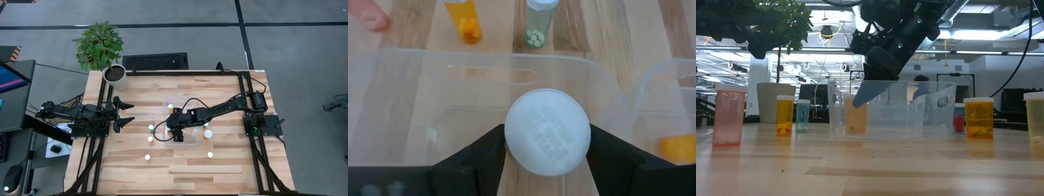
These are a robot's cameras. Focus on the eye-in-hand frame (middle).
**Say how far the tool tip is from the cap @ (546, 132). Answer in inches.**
~1.0 inches

